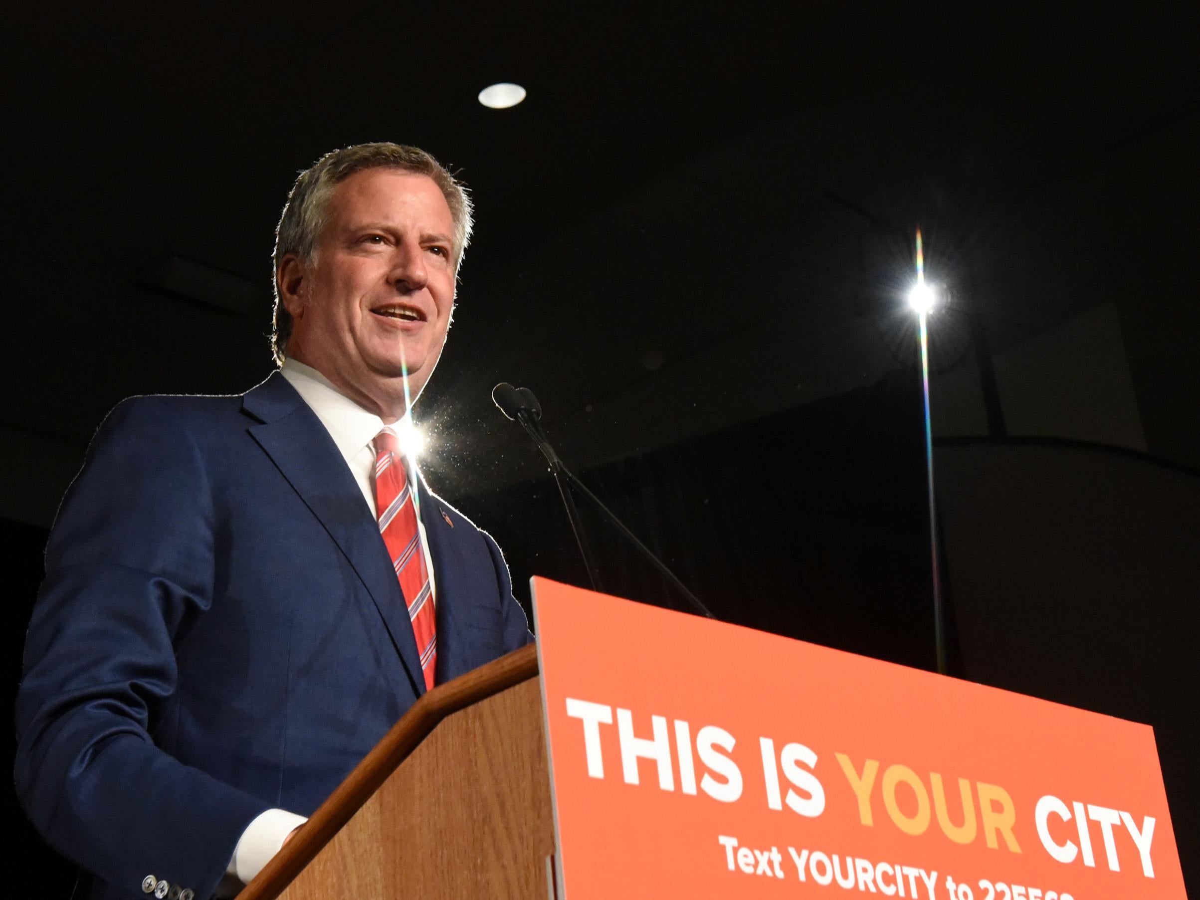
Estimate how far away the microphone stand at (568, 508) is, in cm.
171.2
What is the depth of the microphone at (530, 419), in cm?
178.0
